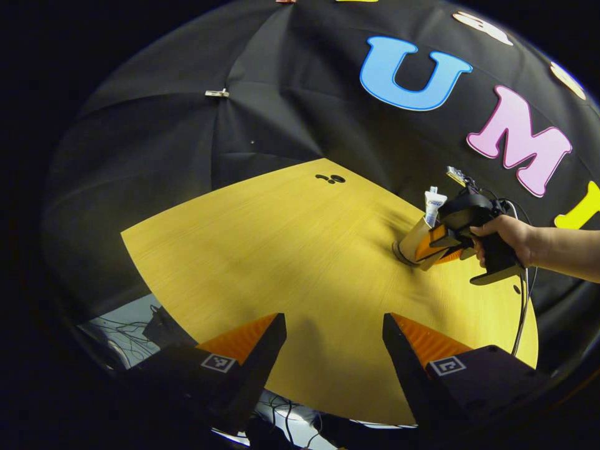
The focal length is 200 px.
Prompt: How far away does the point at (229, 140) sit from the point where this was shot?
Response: 0.668 meters

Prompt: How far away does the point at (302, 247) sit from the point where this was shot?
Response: 0.361 meters

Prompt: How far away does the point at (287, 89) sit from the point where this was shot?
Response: 0.595 meters

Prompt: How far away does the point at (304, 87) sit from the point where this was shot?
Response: 0.580 meters

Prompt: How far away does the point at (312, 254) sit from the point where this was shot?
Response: 0.352 meters

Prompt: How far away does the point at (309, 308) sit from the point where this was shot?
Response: 0.263 meters

